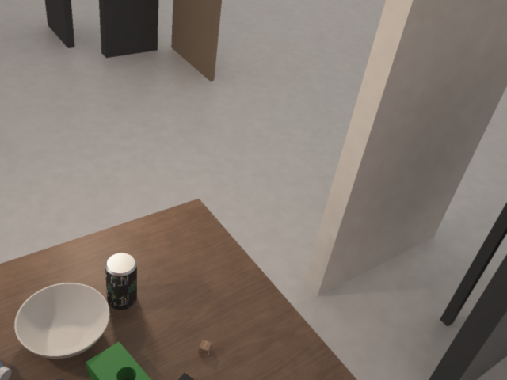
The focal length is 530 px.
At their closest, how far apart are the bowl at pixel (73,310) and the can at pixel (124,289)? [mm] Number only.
19
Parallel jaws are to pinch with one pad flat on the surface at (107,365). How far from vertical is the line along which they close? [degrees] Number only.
0
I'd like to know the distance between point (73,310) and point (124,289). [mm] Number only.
127
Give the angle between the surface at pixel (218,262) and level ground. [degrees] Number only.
0
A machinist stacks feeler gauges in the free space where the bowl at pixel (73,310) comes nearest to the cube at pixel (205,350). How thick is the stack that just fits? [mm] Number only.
195
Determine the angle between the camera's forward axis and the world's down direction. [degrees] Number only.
52
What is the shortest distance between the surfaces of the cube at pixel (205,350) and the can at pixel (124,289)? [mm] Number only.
183
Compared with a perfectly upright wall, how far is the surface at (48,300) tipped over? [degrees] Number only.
32
